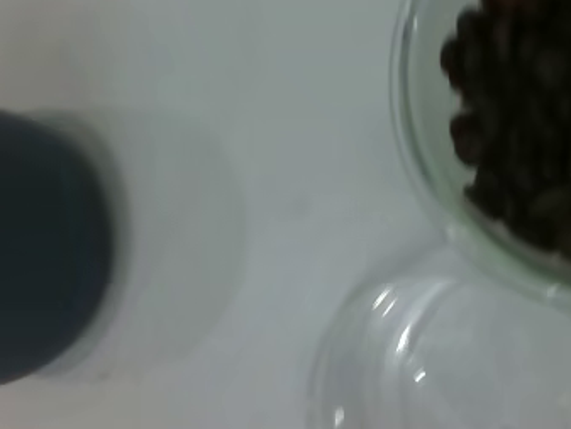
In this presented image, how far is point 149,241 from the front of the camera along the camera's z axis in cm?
34.6

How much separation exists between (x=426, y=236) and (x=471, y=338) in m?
0.030

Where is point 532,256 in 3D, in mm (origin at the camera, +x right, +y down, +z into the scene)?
(47, 8, 192)

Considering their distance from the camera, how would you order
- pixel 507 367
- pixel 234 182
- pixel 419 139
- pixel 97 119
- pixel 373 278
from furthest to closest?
pixel 97 119 > pixel 234 182 > pixel 373 278 > pixel 507 367 > pixel 419 139

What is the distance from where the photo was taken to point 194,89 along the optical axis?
33.7 cm

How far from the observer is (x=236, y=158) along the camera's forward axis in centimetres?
32.5

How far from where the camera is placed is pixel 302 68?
31.0 centimetres

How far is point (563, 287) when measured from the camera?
0.186 metres

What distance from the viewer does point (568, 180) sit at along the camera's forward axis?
19.2 cm

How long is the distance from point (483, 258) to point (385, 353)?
0.097 meters

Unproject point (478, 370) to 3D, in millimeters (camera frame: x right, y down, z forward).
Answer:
(51, 41, 271)

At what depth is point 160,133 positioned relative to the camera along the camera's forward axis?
345 mm

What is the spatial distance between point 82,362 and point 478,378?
0.495 ft

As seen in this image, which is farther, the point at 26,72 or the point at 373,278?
the point at 26,72

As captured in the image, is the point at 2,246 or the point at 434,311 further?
the point at 2,246

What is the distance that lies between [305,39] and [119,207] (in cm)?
9.1

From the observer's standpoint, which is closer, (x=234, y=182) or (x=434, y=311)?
(x=434, y=311)

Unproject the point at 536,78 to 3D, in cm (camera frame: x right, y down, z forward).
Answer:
(4.9, -2.6, 19.6)

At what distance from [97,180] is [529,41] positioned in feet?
0.649

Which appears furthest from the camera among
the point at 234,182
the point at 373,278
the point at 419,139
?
the point at 234,182

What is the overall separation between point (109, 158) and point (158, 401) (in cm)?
8.3

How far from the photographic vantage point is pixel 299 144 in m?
0.310

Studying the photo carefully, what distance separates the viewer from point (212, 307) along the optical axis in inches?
12.94
